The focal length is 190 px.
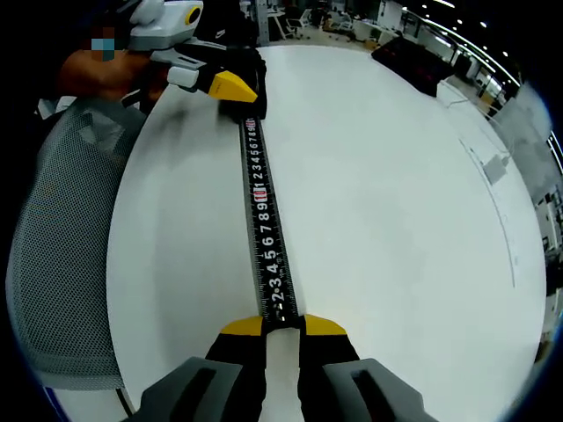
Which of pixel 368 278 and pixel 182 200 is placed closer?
pixel 368 278

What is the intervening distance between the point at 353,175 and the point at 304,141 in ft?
0.209

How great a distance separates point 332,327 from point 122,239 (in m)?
0.222

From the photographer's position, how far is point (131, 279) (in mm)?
138

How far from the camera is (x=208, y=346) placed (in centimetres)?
11.8

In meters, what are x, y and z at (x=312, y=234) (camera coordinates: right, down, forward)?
(0.024, 0.008, 0.148)

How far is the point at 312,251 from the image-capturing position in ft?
0.469

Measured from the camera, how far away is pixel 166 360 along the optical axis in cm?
11.0

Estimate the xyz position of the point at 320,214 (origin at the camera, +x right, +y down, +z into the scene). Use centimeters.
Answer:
(3.1, -0.8, 15.4)

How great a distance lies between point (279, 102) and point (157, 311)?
0.284 metres

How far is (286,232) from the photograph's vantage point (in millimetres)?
149

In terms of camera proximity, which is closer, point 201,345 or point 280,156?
point 201,345

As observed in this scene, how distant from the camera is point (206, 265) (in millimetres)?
142

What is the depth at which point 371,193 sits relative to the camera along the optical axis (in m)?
0.159

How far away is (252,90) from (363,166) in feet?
0.467

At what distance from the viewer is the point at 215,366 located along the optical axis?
0.050 metres

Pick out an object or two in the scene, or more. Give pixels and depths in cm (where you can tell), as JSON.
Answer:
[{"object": "blade", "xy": [263, 229], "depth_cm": 13.0}, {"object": "mesh chair", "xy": [62, 246]}, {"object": "case", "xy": [242, 70], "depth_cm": 15.7}]

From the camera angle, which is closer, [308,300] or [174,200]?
[308,300]
